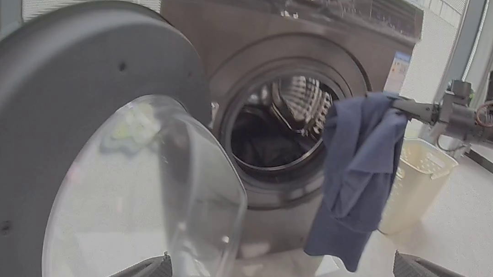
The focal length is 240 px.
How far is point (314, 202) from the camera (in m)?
0.692
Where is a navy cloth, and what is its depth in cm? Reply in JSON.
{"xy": [362, 135], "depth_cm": 39.2}
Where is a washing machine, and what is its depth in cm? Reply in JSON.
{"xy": [292, 35], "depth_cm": 43.4}
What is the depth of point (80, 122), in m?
0.126
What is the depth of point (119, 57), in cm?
14.7
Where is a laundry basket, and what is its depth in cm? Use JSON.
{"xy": [411, 194], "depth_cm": 84.0}
